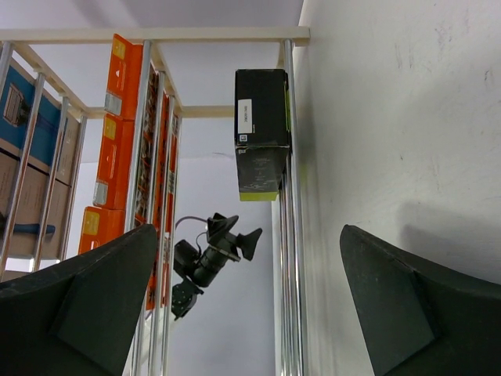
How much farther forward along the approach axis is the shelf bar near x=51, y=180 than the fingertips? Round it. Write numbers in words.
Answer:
eight inches
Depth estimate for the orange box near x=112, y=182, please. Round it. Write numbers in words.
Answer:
twelve inches
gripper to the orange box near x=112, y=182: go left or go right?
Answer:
left
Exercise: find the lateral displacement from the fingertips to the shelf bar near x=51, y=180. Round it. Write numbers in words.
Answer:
left: eleven inches
